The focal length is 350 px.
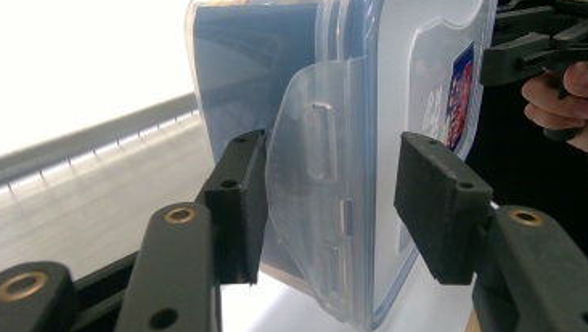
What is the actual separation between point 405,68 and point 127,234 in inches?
11.43

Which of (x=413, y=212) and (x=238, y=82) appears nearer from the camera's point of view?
(x=413, y=212)

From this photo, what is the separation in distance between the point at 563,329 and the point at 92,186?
380 millimetres

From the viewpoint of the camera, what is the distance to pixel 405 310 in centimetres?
37.2

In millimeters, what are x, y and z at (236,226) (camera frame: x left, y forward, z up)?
(13, 83, -14)

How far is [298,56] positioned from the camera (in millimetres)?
111

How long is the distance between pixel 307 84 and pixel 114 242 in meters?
0.281

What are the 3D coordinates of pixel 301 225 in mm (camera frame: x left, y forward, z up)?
(-3, 142, -24)

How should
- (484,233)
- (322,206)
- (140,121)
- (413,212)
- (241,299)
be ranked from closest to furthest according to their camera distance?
(484,233) < (413,212) < (322,206) < (241,299) < (140,121)

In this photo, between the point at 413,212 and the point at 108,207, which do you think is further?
the point at 108,207

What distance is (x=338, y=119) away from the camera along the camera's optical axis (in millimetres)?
106

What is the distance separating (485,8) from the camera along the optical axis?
201 mm

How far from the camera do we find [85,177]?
0.352 metres

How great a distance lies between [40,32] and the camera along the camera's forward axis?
0.337m

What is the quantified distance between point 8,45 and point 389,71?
1.187ft

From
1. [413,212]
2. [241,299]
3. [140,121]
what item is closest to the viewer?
[413,212]

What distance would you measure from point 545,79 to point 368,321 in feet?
0.781

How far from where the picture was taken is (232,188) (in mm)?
81

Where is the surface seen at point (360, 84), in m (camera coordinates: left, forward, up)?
(-0.019, 0.100, 0.024)

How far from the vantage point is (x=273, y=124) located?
13.1cm

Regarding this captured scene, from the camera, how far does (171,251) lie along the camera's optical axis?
6.6 centimetres

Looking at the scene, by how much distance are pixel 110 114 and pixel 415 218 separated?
0.419 metres

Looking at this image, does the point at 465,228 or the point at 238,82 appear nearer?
the point at 465,228
